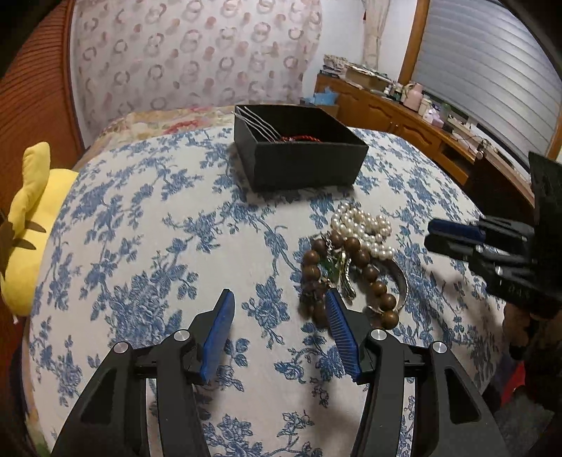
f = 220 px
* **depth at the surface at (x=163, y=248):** 16.0 cm.
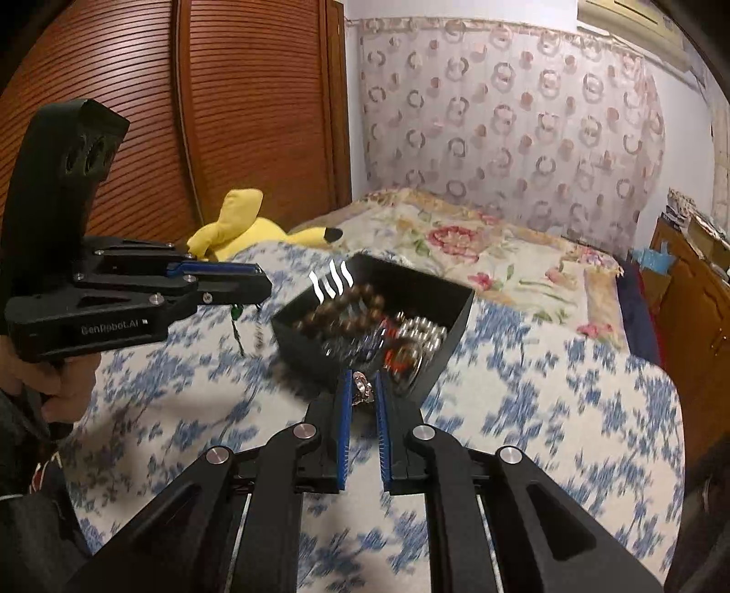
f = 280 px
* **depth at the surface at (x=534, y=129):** 132.5 cm.
